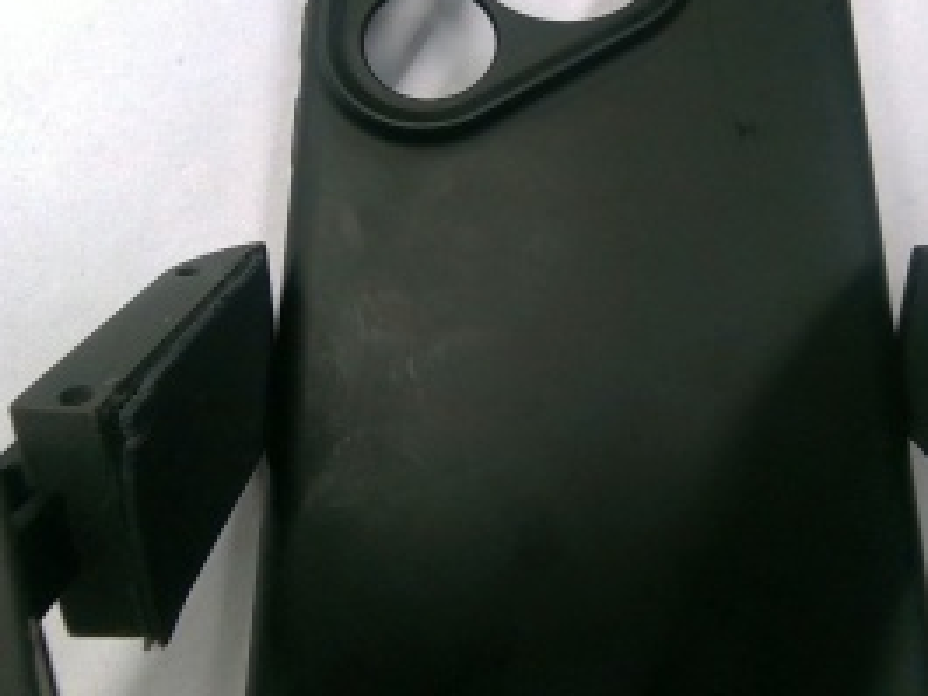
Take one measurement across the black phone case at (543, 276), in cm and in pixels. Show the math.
Physical size ≈ 6.9 cm
Edges: (288, 276), (884, 276)
Apparent size = 884 - 288 = 596 px
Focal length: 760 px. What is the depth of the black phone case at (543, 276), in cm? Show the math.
Depth = focal length * physical size / apparent size = 760 * 6.9 / 596 = 8.8 cm
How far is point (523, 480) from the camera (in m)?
0.082
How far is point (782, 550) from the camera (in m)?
0.080
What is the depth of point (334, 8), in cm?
10.2
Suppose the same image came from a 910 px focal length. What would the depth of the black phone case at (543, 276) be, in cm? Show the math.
Depth = focal length * physical size / apparent size = 910 * 6.9 / 596 = 10.5 cm
